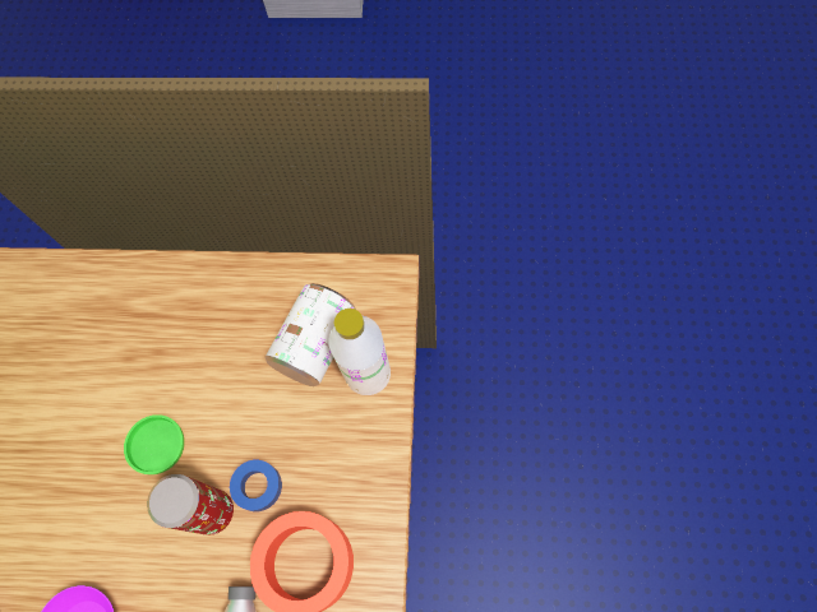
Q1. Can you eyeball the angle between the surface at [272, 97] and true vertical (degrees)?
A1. 1

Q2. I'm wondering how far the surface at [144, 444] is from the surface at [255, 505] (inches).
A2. 6.6

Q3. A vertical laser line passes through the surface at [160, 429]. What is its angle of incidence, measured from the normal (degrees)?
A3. 0

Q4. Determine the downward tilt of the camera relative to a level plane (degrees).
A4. 68

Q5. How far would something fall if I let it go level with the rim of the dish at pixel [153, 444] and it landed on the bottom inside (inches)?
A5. 0.4

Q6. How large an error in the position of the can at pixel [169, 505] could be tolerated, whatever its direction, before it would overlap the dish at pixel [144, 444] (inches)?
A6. 1.9

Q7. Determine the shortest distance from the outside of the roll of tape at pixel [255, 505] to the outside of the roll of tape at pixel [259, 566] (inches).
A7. 1.0

